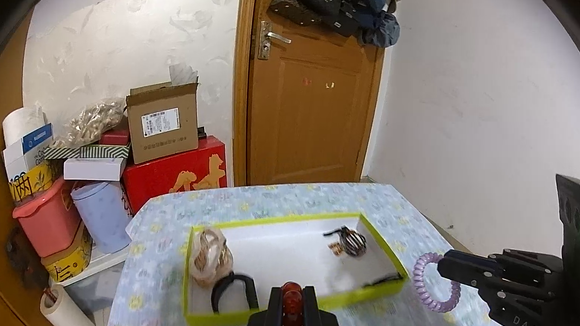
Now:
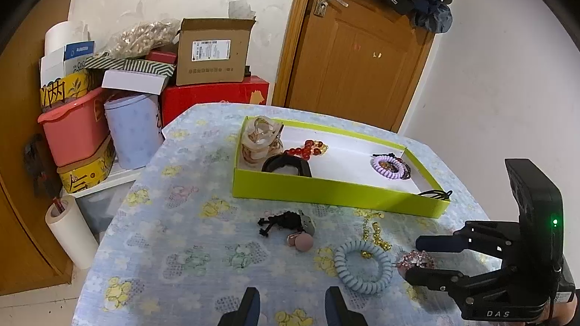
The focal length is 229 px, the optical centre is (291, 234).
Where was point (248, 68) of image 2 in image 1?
[203, 130]
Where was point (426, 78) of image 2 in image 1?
[384, 95]
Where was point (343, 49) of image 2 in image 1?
[294, 87]
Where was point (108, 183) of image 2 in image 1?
[91, 269]
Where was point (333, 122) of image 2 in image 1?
[285, 194]
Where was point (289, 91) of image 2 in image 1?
[248, 142]
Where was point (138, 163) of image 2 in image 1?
[114, 246]
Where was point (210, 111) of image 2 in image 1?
[163, 208]
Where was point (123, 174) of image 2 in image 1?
[103, 259]
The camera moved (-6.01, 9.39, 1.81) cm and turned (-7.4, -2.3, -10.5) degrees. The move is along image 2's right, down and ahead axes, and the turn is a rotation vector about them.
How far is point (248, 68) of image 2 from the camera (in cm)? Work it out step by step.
Same point in image 1: (203, 130)
Lens distortion: too large to triangulate
Estimated depth ≈ 75.8 cm
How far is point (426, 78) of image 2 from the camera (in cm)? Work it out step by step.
Same point in image 1: (384, 95)
Lens distortion: too large to triangulate
Estimated depth ≈ 104.2 cm
